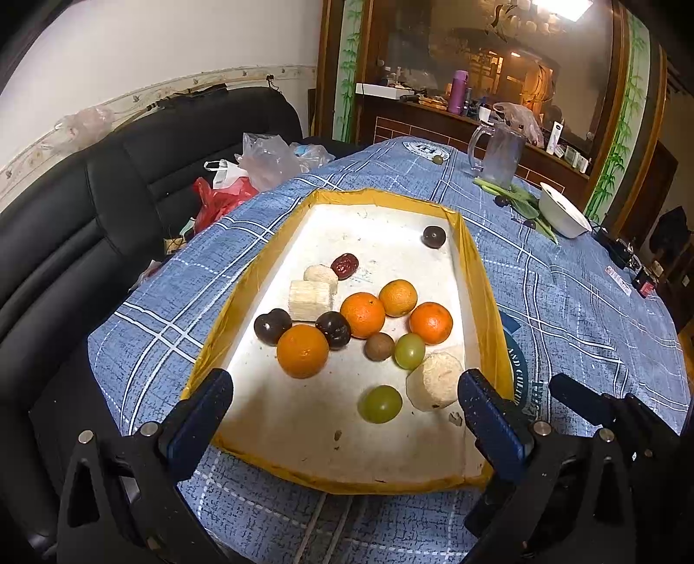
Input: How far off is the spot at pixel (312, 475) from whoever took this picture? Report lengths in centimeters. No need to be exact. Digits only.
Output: 13
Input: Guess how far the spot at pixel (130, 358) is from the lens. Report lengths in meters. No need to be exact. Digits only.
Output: 0.15
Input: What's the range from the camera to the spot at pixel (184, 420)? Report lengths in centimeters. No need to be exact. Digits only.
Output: 7
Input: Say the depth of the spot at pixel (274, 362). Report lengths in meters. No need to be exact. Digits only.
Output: 0.18
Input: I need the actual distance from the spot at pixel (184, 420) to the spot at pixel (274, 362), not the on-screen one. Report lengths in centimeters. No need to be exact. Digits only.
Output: 12
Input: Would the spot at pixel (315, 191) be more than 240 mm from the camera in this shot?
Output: Yes
